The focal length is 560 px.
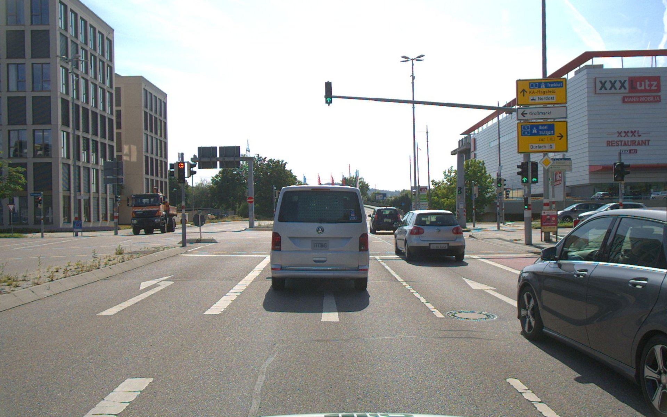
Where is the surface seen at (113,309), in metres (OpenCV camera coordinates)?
(-3.43, 1.51, 8.53)

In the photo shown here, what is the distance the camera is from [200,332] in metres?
6.95

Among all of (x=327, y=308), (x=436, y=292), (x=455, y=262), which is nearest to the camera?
(x=327, y=308)

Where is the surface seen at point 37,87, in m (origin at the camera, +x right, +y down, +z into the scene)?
(-34.49, -12.83, 64.15)

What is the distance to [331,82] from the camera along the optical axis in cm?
2227

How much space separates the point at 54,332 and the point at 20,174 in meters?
52.9

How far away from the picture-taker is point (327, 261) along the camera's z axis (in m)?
9.75

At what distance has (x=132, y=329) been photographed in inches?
280

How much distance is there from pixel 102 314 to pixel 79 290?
2.67 m

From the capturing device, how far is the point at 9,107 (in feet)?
205

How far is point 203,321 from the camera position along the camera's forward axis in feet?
25.1

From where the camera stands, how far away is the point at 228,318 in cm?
789

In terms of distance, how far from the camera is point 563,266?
238 inches

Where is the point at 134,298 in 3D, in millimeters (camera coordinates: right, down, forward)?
(-3474, 1512, 9538)

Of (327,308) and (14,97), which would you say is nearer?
(327,308)

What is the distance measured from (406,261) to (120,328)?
400 inches

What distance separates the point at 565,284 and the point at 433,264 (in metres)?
9.72

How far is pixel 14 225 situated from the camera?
167 ft

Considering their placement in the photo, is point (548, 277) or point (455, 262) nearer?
point (548, 277)

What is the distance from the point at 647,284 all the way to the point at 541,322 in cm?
214

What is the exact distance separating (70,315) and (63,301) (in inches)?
56.0

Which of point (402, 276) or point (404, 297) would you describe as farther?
point (402, 276)

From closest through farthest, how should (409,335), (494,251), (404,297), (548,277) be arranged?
(548,277) → (409,335) → (404,297) → (494,251)
